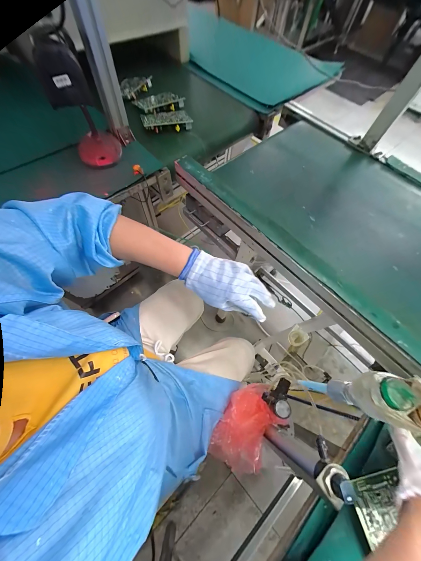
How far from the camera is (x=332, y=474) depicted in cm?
27.0

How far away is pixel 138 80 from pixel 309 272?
2.648 feet

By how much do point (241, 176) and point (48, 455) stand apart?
0.610 m

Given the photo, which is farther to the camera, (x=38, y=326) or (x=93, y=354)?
(x=93, y=354)

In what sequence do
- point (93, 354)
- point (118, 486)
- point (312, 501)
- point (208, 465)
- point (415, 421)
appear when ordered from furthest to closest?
point (208, 465) → point (312, 501) → point (93, 354) → point (118, 486) → point (415, 421)

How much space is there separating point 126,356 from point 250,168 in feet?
1.776

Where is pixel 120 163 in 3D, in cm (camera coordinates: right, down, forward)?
(-22.8, -29.6, 51.7)

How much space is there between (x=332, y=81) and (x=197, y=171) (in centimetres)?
75.8

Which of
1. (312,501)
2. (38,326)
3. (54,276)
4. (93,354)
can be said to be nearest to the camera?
(38,326)

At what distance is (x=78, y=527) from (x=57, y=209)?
12.74 inches

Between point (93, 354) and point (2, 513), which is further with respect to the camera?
point (93, 354)

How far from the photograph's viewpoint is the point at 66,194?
0.293m

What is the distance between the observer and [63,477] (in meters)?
0.147

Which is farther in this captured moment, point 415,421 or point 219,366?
point 219,366

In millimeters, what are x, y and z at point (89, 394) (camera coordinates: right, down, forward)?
(-122, 115, 206)

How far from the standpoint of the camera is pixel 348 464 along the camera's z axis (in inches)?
12.12

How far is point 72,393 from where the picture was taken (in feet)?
0.647

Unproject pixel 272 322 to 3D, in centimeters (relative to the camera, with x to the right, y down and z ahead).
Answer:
(32.0, 21.8, 104.9)

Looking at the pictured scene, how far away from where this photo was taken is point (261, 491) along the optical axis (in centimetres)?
82.1

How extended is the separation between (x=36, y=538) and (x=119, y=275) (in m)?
1.036

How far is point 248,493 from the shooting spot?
82.7cm

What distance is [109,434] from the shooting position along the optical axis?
0.195m

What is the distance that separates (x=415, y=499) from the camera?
228mm
